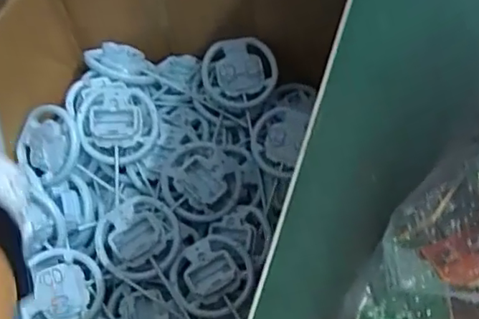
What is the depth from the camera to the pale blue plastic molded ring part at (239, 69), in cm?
78.8
